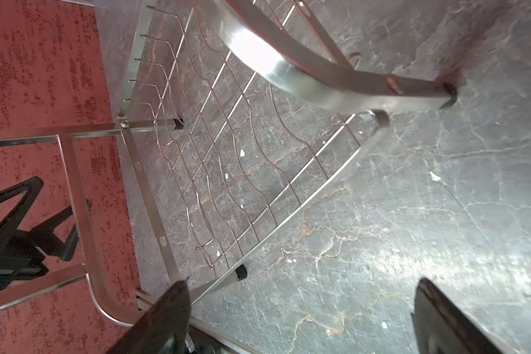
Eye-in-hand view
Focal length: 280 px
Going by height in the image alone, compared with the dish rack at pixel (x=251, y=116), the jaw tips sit lower.
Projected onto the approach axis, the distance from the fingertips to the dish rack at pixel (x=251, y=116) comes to 236 mm.
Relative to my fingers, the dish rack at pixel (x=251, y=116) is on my left.
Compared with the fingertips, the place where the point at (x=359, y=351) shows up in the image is lower.
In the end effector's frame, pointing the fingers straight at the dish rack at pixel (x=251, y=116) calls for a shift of 56 mm left and 33 mm down.
